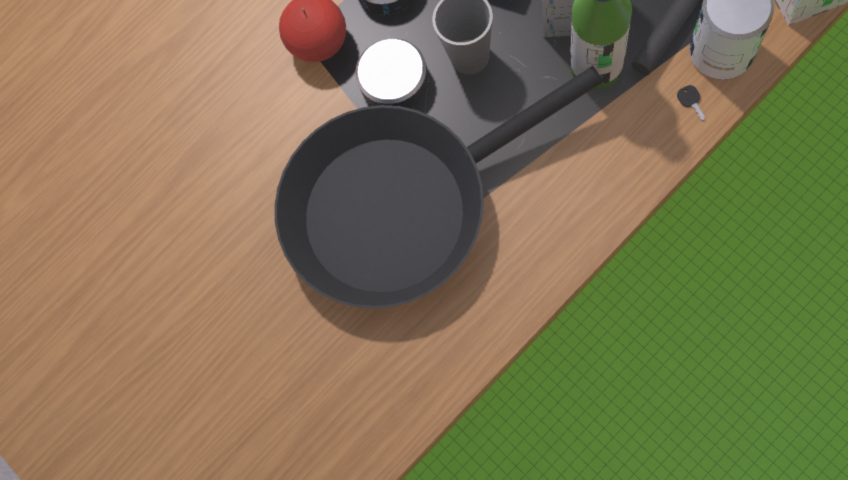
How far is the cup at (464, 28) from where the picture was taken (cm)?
The depth is 115.0 centimetres.
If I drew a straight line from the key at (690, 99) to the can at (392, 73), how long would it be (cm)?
Straight line: 34.8 centimetres.
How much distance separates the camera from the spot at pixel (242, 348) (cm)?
Around 111.4 centimetres.
